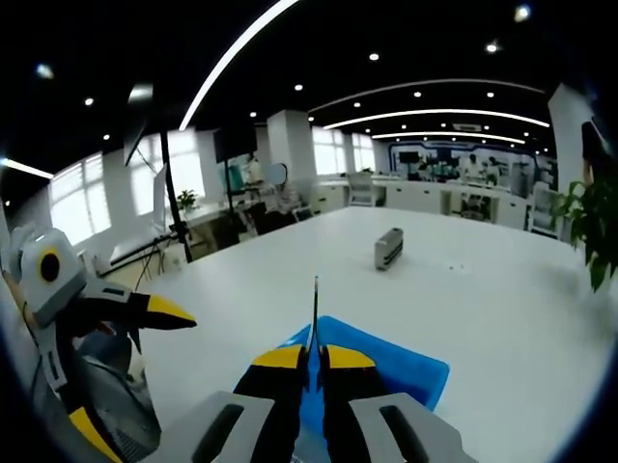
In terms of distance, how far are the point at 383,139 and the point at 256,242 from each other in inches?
236.29

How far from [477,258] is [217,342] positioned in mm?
621

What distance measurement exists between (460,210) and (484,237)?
3.840 meters

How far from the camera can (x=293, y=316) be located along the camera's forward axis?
0.331m

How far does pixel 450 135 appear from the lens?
165.06 inches

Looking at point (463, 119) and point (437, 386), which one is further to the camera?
point (463, 119)

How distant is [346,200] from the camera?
322.0 cm

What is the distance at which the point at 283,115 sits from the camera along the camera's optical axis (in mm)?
3535

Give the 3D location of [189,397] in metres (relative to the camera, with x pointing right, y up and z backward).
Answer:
(-0.155, -0.191, -0.172)

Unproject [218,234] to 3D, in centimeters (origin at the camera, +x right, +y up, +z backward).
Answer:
(-127.8, 18.1, -260.2)

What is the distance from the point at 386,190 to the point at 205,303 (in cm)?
273.1

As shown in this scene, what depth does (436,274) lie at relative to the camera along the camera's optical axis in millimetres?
388

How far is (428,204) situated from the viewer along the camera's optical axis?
223.9cm

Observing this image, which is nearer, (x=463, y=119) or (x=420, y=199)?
(x=420, y=199)

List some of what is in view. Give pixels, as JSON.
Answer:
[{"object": "tweezers", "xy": [315, 313]}]

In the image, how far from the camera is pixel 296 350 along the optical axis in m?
0.092

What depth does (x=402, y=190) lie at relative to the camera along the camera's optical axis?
2453mm

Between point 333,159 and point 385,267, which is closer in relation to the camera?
point 385,267
